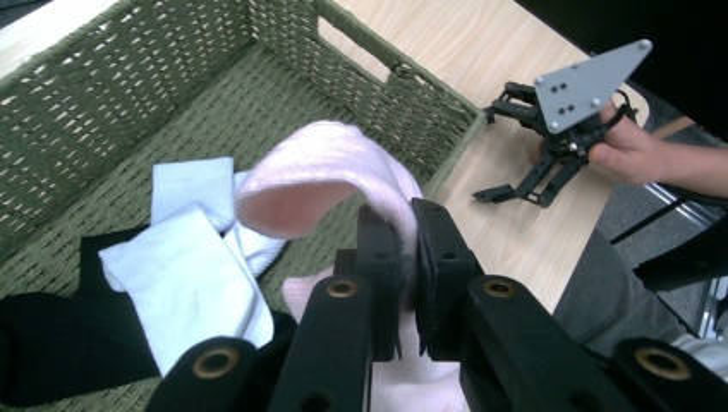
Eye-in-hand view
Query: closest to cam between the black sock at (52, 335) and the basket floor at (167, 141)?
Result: That would be the black sock.
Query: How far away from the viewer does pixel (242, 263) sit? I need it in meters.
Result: 0.303 m.
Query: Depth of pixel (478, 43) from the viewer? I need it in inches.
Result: Roughly 18.8 in from the viewpoint.
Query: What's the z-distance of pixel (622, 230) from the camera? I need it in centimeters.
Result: Pixel (622, 230) sits about 120.0 cm away.
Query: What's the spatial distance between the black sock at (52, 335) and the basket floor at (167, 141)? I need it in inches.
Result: Just about 7.1 in.
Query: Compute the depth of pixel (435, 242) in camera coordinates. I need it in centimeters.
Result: Approximately 8.6 cm.
